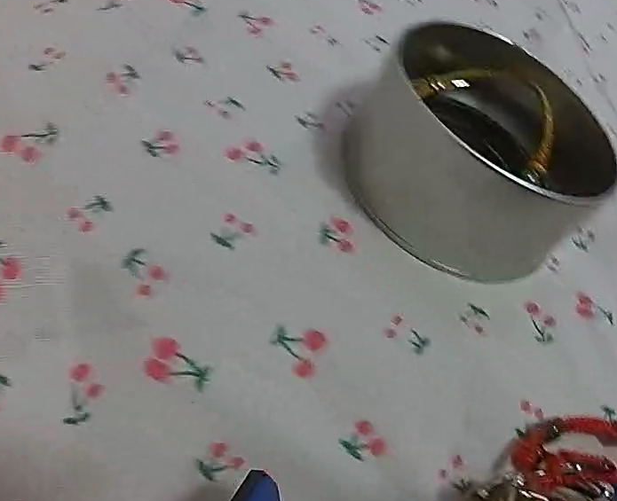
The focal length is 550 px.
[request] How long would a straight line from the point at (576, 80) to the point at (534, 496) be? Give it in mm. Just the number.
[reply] 256
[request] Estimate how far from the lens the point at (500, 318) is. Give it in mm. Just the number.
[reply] 183
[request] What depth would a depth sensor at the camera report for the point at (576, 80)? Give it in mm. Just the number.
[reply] 294
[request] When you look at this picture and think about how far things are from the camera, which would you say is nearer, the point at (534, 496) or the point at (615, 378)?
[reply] point at (534, 496)
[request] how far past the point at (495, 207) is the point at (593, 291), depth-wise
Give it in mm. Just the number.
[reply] 37
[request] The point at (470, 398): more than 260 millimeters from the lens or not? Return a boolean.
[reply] False
